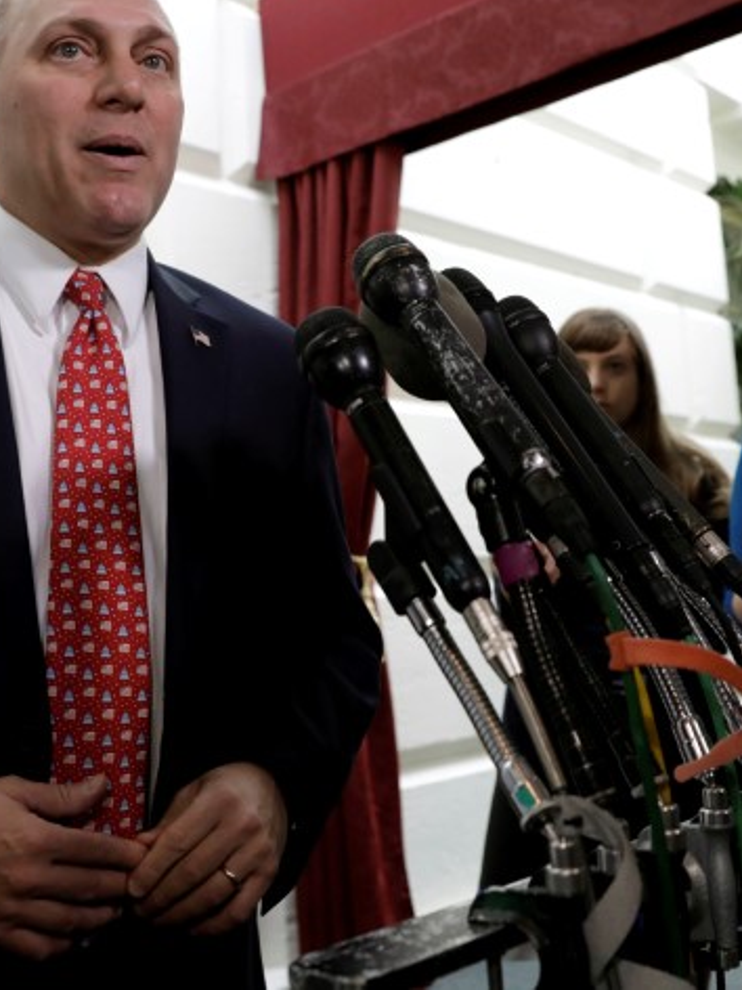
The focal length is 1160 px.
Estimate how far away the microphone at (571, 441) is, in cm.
67.4
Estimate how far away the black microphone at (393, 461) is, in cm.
61.1
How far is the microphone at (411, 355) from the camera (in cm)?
70.8
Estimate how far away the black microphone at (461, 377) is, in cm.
62.8
